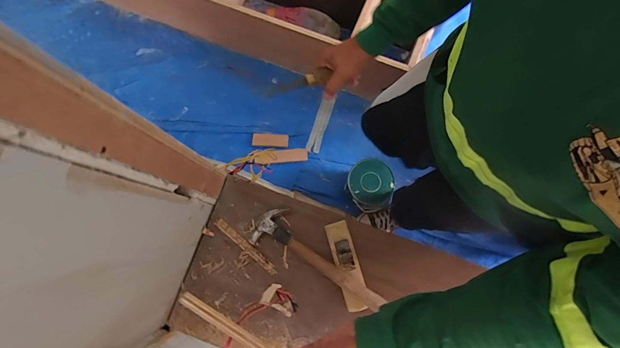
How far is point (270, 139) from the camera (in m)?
1.47
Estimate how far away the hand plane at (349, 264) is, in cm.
71.9
